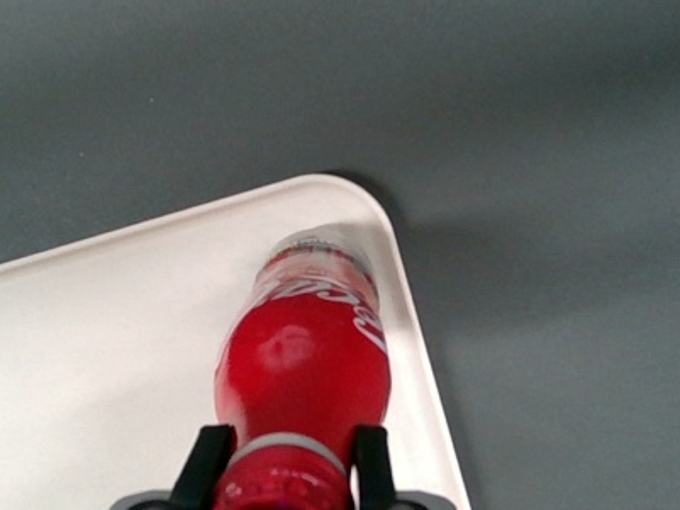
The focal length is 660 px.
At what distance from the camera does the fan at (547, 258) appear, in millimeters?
Not visible.
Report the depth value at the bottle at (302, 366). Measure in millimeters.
Roughly 172 mm.
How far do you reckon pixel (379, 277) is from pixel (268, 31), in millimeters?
Roughly 117 mm.
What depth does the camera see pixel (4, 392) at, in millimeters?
Roughly 311 mm.
